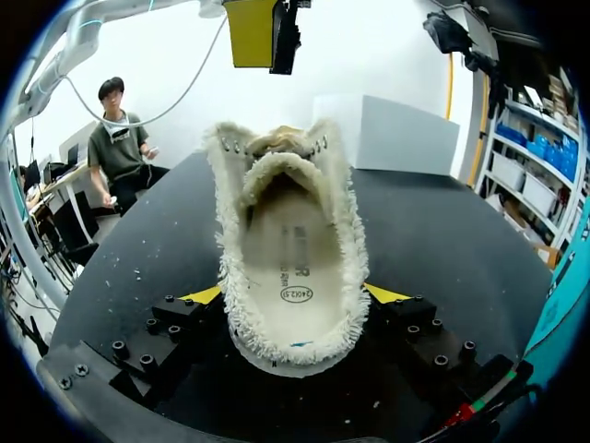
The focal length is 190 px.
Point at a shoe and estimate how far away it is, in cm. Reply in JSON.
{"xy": [293, 269], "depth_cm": 11.5}
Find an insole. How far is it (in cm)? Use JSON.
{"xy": [291, 249], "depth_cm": 12.7}
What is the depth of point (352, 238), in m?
0.092
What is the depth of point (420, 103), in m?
1.154
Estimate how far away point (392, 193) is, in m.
0.263
